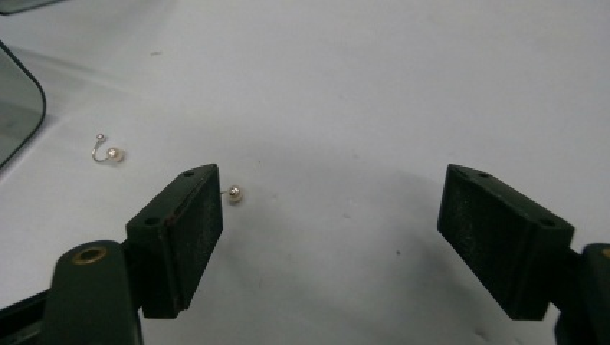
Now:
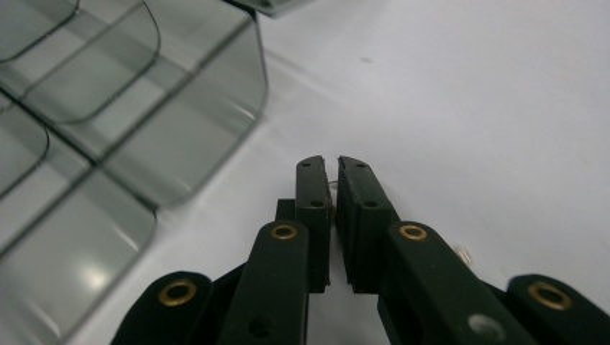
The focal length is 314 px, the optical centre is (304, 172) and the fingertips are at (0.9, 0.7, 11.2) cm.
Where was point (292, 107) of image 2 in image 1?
[81, 104]
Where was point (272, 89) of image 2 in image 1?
[61, 93]
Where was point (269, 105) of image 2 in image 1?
[57, 107]
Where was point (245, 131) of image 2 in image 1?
[30, 134]
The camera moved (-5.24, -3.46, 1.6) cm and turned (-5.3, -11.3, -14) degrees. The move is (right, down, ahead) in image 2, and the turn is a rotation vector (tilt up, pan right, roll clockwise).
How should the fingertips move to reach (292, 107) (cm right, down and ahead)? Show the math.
Same point in image 1: (81, 104)
Lens distortion: small
Without the rotation = (81, 104) rotated by (5.3, 11.3, 14) degrees = (182, 40)
Parallax in x = 182 - 292 = -110 px
Pixels from centre = 182 - 304 = -122 px
Depth = (focal length * move right - pixels from centre * move ahead) / parallax = (314 * (-5.24) - (-122) * 1.6) / (-110) = (-1645.36 - (-195.2)) / (-110) = -1450.16 / (-110) = 13.2 cm
Right of the camera = (x - centre x) * depth / focal length = (292 - 304) * 13.2 / 314 = -0.5 cm
Down from the camera = (y - centre y) * depth / focal length = (107 - 172) * 13.2 / 314 = -2.7 cm
Offset = (right, down, depth) - fingertips = (-0.5, -2.7, 13.2) - (0.9, 0.7, 11.2) = (-1.4, -3.4, 2.0) cm
Would closing now pinch that exact spot? no
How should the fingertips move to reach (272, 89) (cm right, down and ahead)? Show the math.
Same point in image 1: (61, 93)
Lens distortion: small
Without the rotation = (61, 93) rotated by (5.3, 11.3, 14) degrees = (168, 27)
Parallax in x = 168 - 272 = -104 px
Pixels from centre = 168 - 304 = -136 px
Depth = (focal length * move right - pixels from centre * move ahead) / parallax = (314 * (-5.24) - (-136) * 1.6) / (-104) = (-1645.36 - (-217.6)) / (-104) = -1427.76 / (-104) = 13.7 cm
Right of the camera = (x - centre x) * depth / focal length = (272 - 304) * 13.7 / 314 = -1.4 cm
Down from the camera = (y - centre y) * depth / focal length = (89 - 172) * 13.7 / 314 = -3.6 cm
Offset = (right, down, depth) - fingertips = (-1.4, -3.6, 13.7) - (0.9, 0.7, 11.2) = (-2.3, -4.3, 2.5) cm
Would closing now pinch that exact spot? no
